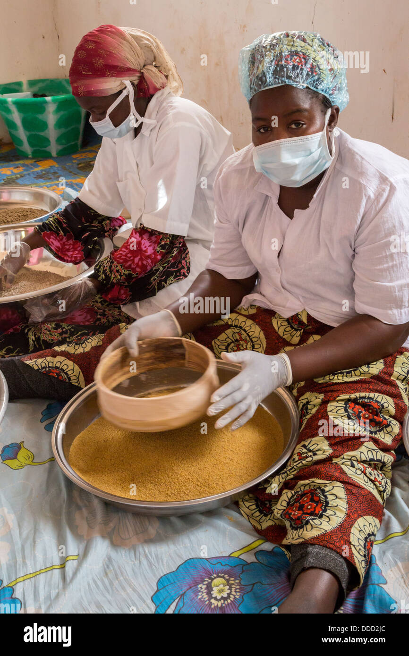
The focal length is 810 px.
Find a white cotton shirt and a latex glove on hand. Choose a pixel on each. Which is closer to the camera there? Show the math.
White cotton shirt: at (163, 181), depth ≈ 202.7 cm
Latex glove on hand: at (249, 386), depth ≈ 150.2 cm
Comparison: 150.2 < 202.7
Closer to the camera: latex glove on hand
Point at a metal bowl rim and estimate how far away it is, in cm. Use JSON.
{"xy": [185, 503], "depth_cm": 148.6}
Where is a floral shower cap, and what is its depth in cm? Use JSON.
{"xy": [293, 65], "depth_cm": 150.4}
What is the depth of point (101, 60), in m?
1.971
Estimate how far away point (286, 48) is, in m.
1.531
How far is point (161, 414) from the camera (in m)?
1.460
